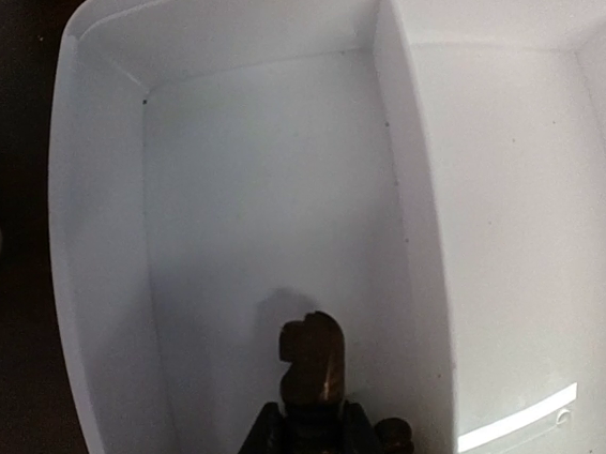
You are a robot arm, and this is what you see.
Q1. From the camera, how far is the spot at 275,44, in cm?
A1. ~9.6 cm.

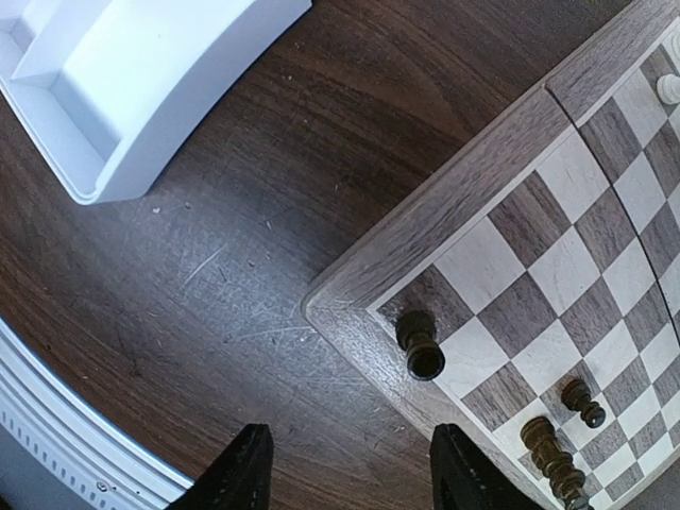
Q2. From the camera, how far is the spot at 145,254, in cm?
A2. ~17.1 cm.

